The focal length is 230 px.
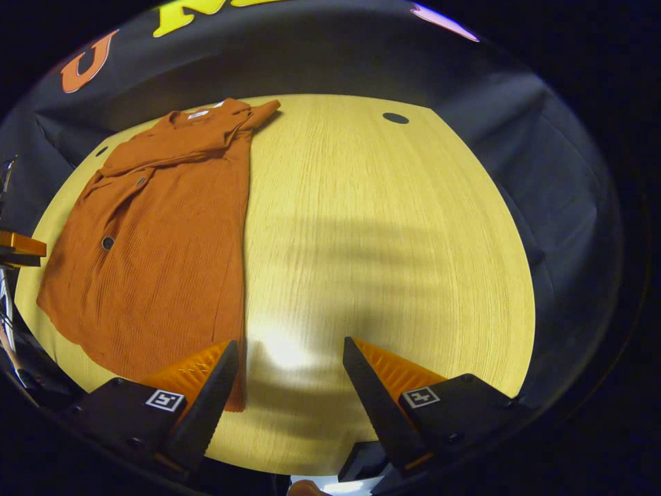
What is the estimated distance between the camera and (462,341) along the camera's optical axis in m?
0.177

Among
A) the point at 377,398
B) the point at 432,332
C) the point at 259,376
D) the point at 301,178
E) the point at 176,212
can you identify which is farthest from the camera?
the point at 301,178

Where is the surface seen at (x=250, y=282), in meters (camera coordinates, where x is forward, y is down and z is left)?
(0.195, 0.036, 0.074)

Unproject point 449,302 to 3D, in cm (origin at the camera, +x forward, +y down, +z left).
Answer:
(19.8, 6.1, -12.5)

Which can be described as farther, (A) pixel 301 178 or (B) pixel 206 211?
(A) pixel 301 178

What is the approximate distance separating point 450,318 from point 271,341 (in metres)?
0.173

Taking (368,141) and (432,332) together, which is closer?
(432,332)

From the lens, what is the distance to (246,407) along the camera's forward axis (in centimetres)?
13.3

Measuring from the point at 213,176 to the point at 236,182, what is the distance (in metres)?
0.043

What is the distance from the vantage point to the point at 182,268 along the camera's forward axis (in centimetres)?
18.4

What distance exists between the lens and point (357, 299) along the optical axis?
0.640ft

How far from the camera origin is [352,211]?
0.246 meters

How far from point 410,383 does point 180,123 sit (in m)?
0.635

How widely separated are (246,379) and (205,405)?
3.96 inches

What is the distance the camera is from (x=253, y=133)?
0.330 meters

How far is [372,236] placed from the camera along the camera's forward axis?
0.230 meters

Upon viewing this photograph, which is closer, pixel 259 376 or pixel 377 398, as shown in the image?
pixel 377 398

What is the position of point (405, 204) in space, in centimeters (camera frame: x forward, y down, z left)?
(25.7, -5.9, -9.4)

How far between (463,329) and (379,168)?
0.250m

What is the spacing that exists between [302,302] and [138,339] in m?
0.171

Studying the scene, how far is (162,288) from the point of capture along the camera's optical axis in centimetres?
16.9

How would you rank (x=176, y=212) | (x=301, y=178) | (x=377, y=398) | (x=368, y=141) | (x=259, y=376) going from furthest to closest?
(x=368, y=141), (x=301, y=178), (x=176, y=212), (x=259, y=376), (x=377, y=398)

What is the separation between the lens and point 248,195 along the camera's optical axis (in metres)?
0.249
